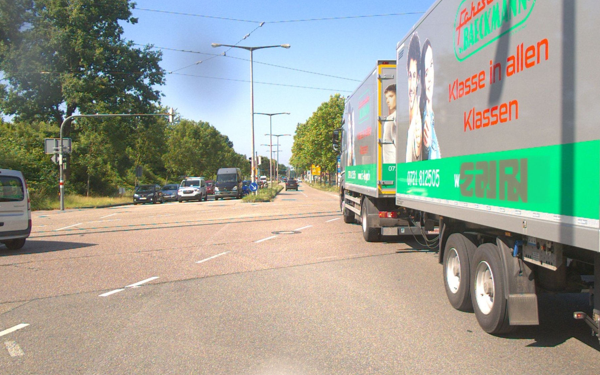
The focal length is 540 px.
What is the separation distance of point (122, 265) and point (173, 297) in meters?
3.25

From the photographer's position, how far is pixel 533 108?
169 inches

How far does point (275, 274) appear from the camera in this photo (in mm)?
8862

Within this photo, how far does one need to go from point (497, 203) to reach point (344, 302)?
246 centimetres

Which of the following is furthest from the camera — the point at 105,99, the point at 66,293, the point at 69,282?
the point at 105,99

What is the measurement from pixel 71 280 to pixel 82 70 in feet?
149

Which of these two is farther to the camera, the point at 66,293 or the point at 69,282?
the point at 69,282

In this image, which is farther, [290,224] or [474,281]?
[290,224]

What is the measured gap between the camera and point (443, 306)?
257 inches

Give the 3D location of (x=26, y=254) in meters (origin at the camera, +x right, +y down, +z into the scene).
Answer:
(-5.97, 1.40, 11.88)

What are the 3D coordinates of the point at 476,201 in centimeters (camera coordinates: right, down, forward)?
(179, 13, 549)

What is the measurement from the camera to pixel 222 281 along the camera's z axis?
8.43m

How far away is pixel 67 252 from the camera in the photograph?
39.7ft

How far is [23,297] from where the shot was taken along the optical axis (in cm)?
745

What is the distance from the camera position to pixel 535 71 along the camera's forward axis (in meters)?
4.26

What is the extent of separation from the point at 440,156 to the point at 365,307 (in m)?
2.00

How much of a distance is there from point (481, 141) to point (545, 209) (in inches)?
54.0

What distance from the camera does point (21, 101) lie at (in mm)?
48985

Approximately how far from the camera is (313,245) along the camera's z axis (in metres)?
12.3

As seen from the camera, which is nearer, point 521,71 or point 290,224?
point 521,71

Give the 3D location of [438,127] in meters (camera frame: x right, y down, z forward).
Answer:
(1.75, -0.72, 6.84)

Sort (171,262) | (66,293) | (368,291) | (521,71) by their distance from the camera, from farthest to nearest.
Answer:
(171,262) > (66,293) > (368,291) > (521,71)

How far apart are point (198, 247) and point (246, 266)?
2.88 metres
